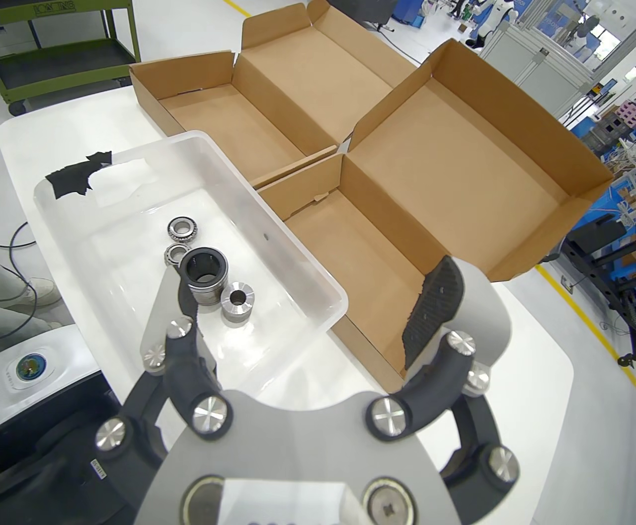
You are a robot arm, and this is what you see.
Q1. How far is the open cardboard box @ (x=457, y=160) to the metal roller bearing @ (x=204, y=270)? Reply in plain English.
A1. The vector from the open cardboard box @ (x=457, y=160) to the metal roller bearing @ (x=204, y=270) has a length of 41.5 centimeters.

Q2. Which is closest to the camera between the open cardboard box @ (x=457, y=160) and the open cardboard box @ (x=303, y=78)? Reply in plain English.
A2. Comparing the open cardboard box @ (x=457, y=160) with the open cardboard box @ (x=303, y=78), the nearer to the camera is the open cardboard box @ (x=457, y=160).

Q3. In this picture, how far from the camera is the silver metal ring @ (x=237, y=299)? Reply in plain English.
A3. Looking through the camera, the silver metal ring @ (x=237, y=299) is about 28.6 centimeters away.

